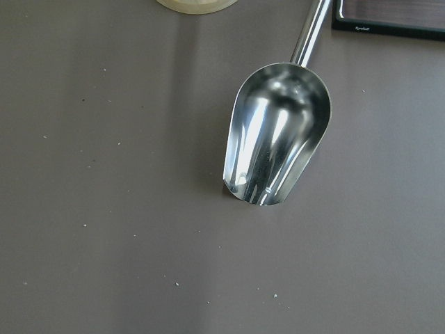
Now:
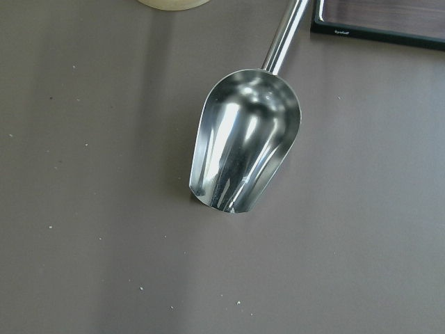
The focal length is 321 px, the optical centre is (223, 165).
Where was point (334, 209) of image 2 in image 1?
[365, 200]
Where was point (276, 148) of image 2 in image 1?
[307, 139]
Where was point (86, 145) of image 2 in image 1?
[118, 144]
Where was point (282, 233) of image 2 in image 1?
[315, 225]
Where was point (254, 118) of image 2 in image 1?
[283, 112]
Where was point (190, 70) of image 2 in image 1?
[217, 69]
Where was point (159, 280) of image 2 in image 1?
[194, 275]
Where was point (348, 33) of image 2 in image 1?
[368, 28]
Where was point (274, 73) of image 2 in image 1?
[303, 65]
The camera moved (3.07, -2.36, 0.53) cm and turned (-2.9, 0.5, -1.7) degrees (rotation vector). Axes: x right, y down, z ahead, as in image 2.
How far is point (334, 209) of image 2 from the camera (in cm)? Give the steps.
Same point in image 1: (365, 200)
Lens distortion: small
Without the rotation = (365, 200) rotated by (2.9, -0.5, 1.7) degrees = (360, 188)
Disparity in x = 360 − 334 = 26 px
Pixels from centre = 360 − 223 = 137 px
Depth = (focal length × move right − pixels from centre × move ahead) ÷ disparity = (321 × 3.07 − 137 × 0.53) ÷ 26 = (985.47 − 72.61) ÷ 26 = 912.86 ÷ 26 = 35.1 cm
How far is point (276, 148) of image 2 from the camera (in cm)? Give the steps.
Same point in image 1: (307, 139)
Lens distortion: small
Without the rotation = (307, 139) rotated by (2.9, -0.5, 1.7) degrees = (305, 125)
Disparity in x = 305 − 276 = 29 px
Pixels from centre = 305 − 223 = 82 px
Depth = (focal length × move right − pixels from centre × move ahead) ÷ disparity = (321 × 3.07 − 82 × 0.53) ÷ 29 = (985.47 − 43.46) ÷ 29 = 942.01 ÷ 29 = 32.5 cm
